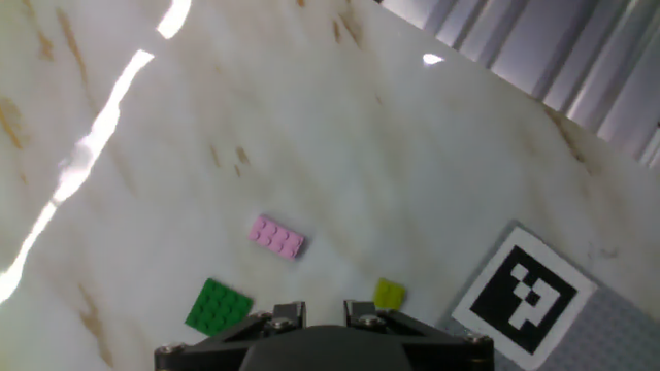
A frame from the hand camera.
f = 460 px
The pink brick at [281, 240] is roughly 15 mm across.
